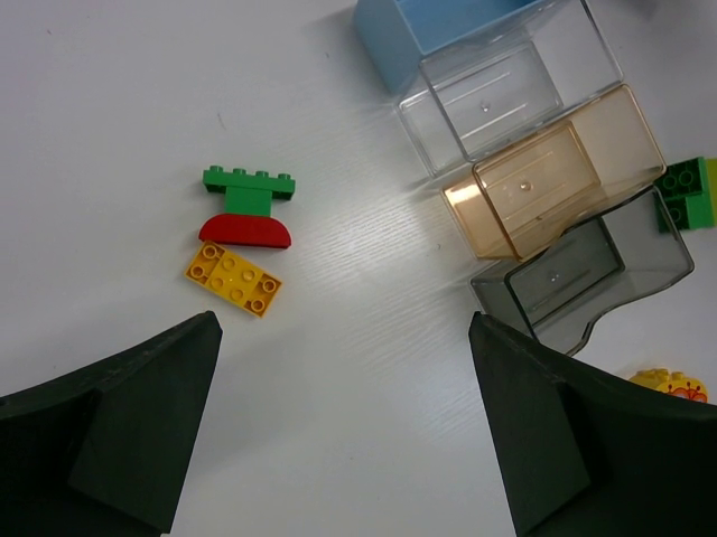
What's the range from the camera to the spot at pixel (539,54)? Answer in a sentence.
The spot at pixel (539,54) has a depth from the camera of 0.405m.
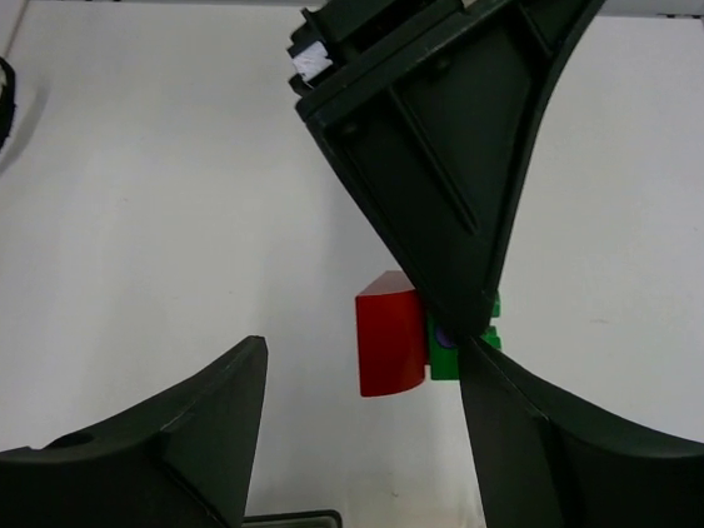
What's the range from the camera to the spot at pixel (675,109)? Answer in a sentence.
The spot at pixel (675,109) has a depth from the camera of 0.463m.
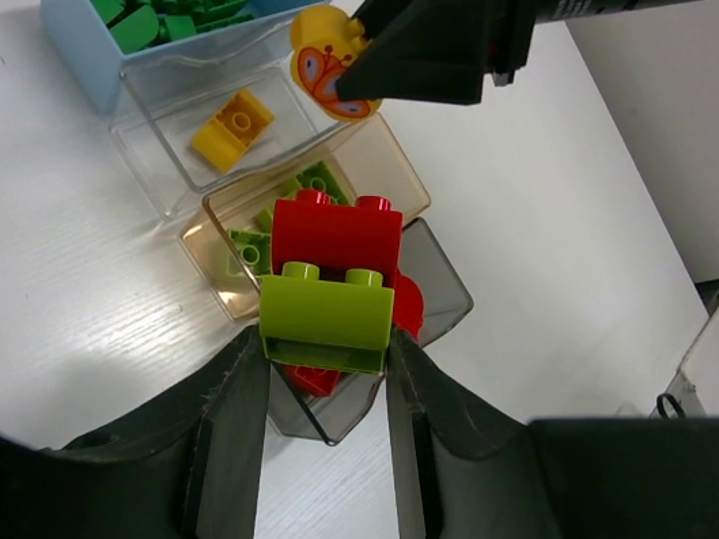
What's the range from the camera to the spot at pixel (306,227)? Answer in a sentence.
The spot at pixel (306,227) has a depth from the camera of 0.132m.
